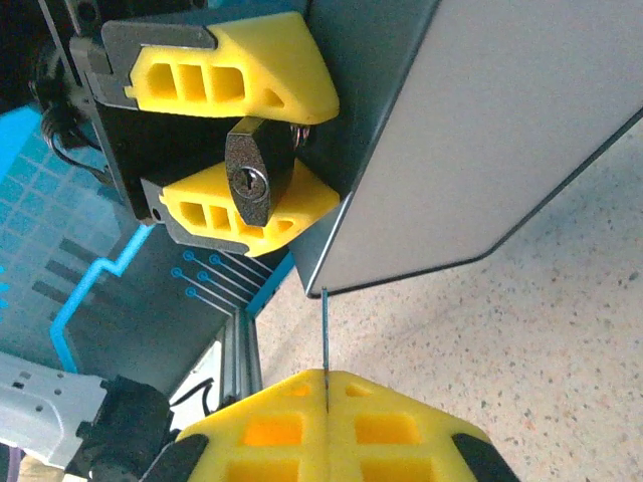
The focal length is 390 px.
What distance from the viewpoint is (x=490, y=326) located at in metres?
0.26

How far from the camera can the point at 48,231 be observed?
0.61 metres

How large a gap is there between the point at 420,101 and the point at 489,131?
3.6cm

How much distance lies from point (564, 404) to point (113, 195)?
62.9cm

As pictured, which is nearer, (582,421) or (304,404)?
(304,404)

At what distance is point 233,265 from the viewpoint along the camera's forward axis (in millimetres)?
687

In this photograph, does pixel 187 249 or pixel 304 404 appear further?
pixel 187 249

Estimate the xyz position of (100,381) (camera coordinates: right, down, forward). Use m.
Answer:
(-0.214, 0.131, 0.375)

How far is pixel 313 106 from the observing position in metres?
0.11

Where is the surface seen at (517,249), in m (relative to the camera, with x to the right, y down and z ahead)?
(0.136, 0.003, 0.272)

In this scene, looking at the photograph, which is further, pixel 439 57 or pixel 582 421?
pixel 582 421

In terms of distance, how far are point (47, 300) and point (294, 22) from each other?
0.70 meters

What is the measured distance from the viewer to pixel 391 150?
0.392 ft

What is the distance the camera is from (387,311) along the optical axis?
0.35 metres

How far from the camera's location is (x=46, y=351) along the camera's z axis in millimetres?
670

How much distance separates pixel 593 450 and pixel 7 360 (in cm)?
43.0

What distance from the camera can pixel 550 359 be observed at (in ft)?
0.70

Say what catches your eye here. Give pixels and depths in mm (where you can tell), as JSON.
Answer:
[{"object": "padlock", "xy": [257, 179], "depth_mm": 116}, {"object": "key", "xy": [326, 332]}, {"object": "tin", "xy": [482, 131], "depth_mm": 127}]
